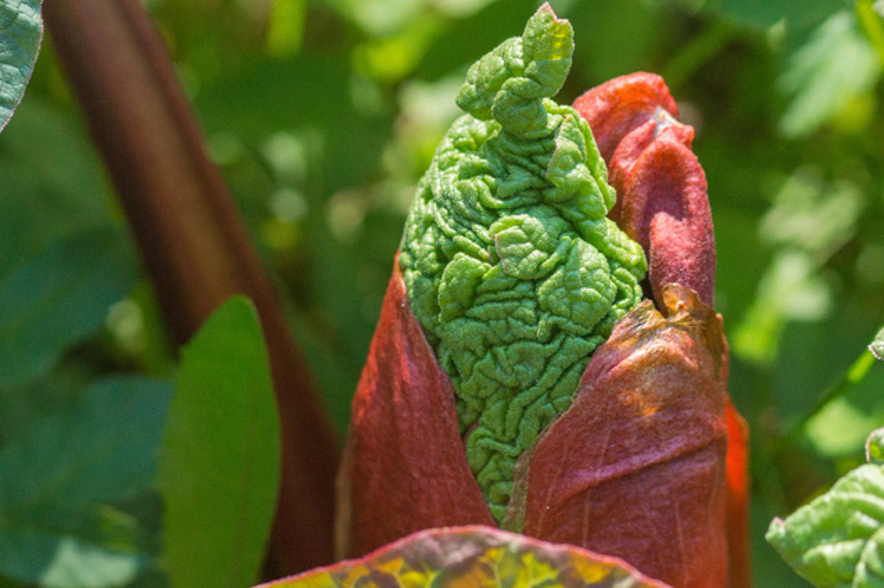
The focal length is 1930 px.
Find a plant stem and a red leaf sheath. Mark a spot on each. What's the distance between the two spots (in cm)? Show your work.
Plant stem: pixel (182, 208), depth ≈ 43.7 cm
Red leaf sheath: pixel (643, 452), depth ≈ 32.9 cm
Gap across the image ≈ 10.8 cm
Depth gap = 43.7 - 32.9 = 10.8 cm
Distance = √(gap across the image² + depth gap²) = √(10.8² + 10.8²) = 15.3 cm
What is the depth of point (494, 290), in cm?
33.0
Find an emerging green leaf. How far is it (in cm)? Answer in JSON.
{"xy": [516, 250], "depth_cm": 32.6}
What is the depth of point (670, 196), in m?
0.340
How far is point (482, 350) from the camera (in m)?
0.332
